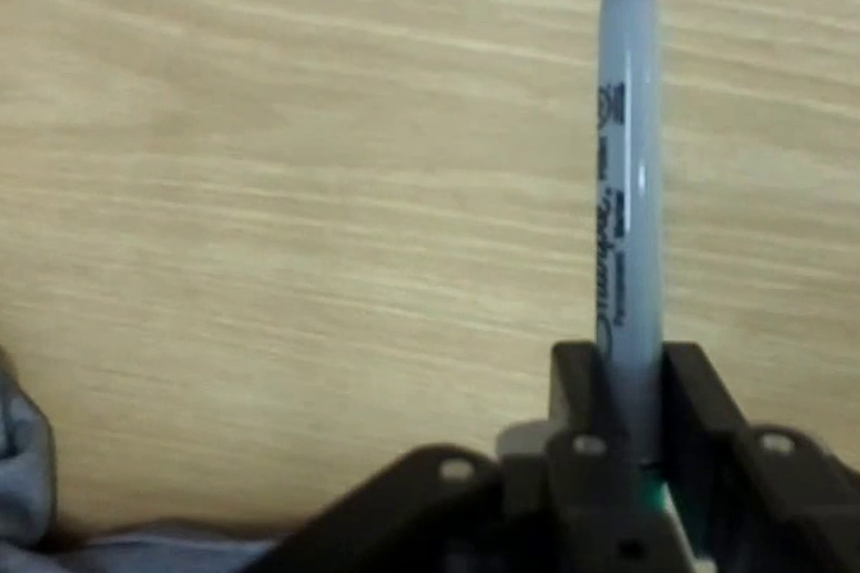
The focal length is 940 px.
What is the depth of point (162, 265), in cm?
36.0
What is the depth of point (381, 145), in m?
0.322
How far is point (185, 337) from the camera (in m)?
0.369
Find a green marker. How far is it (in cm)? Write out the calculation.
Position in the image: (630, 160)
Edges: (597, 215), (661, 215)
Size in pixels = 661 − 597 = 64 px
Real size ≈ 1.1 cm
Depth = focal length × real size / size in pixels = 940 × 1.1 / 64 = 16.2 cm
